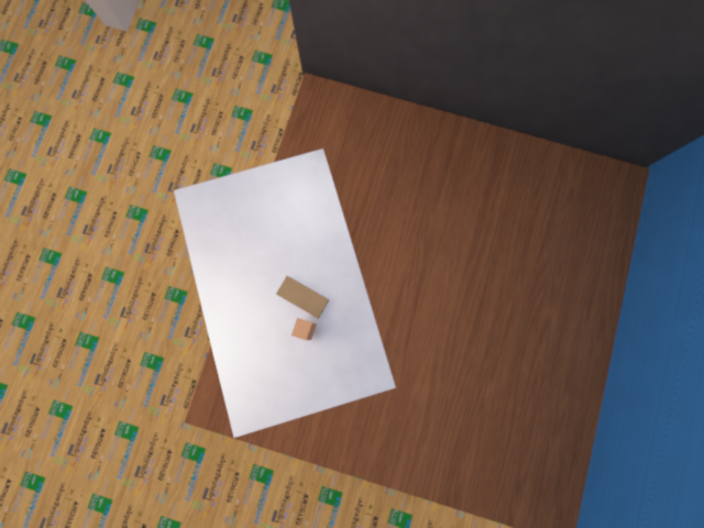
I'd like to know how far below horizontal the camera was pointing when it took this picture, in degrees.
81 deg
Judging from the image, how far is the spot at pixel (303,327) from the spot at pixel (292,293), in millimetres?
118 mm
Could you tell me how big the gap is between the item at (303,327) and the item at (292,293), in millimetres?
11 mm
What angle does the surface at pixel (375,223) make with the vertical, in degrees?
90 deg
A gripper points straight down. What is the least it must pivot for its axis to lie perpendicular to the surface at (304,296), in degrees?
0 deg
